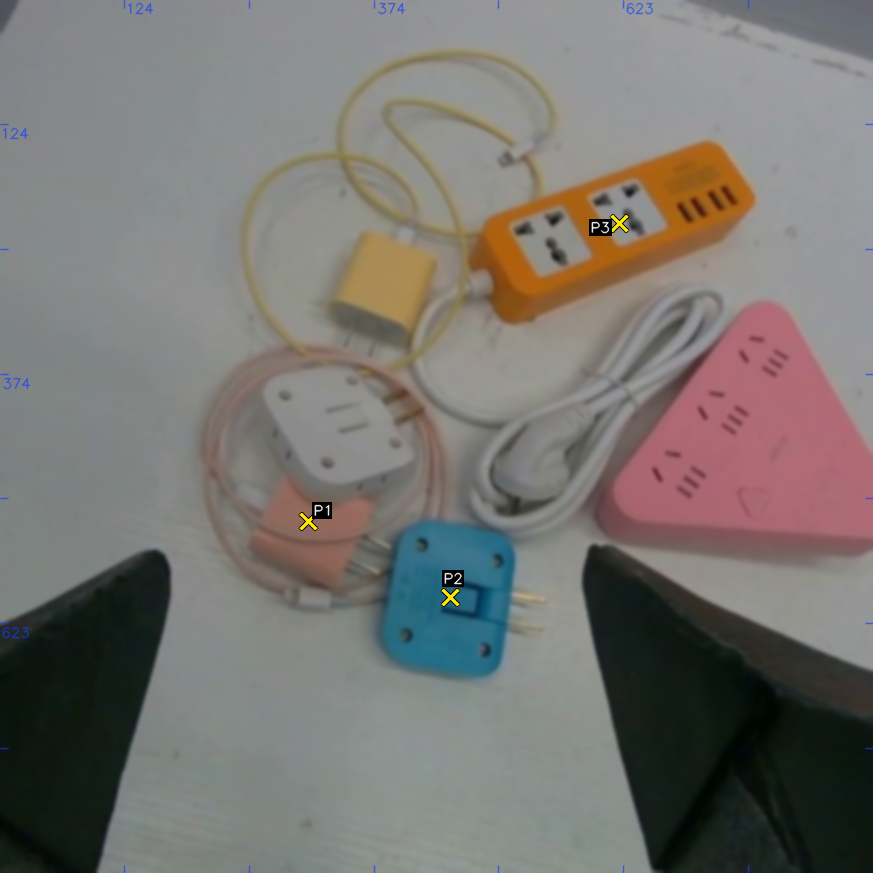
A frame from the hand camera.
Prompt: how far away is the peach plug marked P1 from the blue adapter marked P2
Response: 7.0 centimeters

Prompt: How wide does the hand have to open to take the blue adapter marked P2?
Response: 5.4 centimeters

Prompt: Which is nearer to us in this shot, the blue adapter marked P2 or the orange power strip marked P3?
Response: the blue adapter

